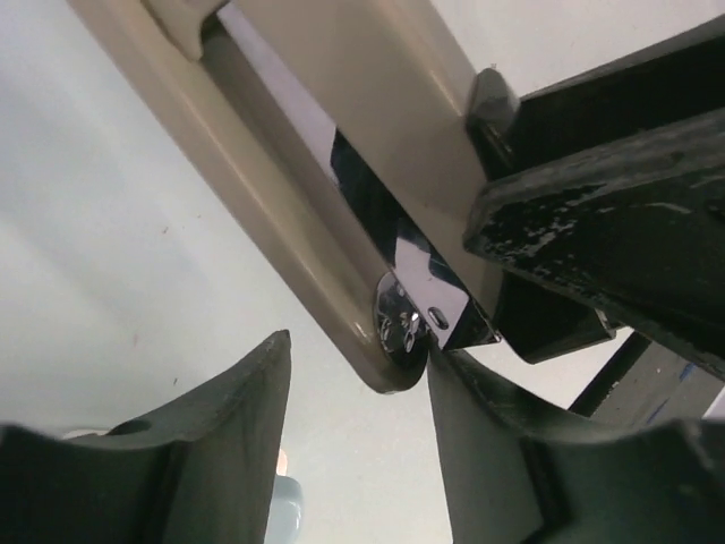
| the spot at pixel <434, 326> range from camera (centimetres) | 10 |
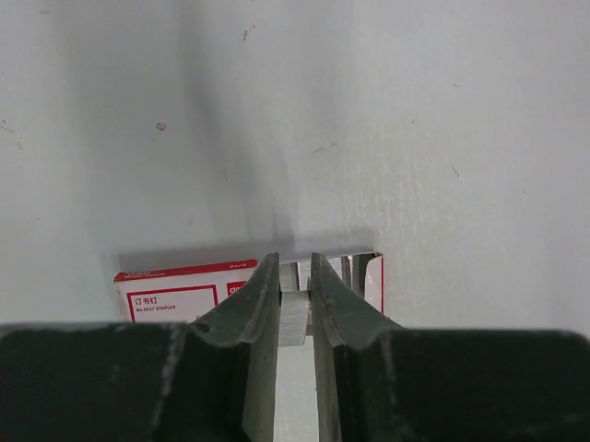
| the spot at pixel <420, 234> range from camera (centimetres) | 18 |
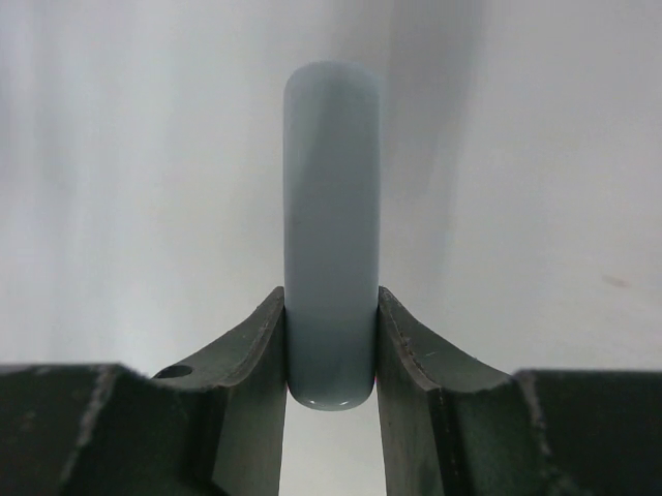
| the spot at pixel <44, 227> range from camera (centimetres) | 33 |
